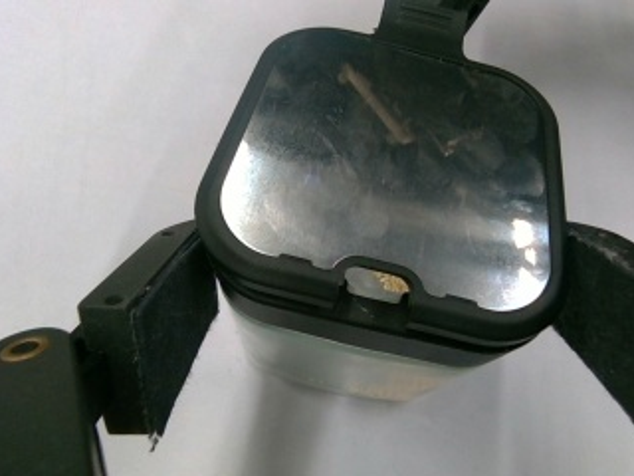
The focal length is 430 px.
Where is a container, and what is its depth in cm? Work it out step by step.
Location: (381, 209)
Endpoints: (205, 175), (562, 267)
Size in pixels = √((562 − 205)² + (267 − 175)²) = 369 px
Real size ≈ 6.6 cm
Distance = focal length × real size ÷ size in pixels = 430 × 6.6 ÷ 369 = 7.7 cm
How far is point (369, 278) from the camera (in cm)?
7.4
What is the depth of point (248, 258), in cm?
7.3
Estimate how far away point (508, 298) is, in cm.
7.2
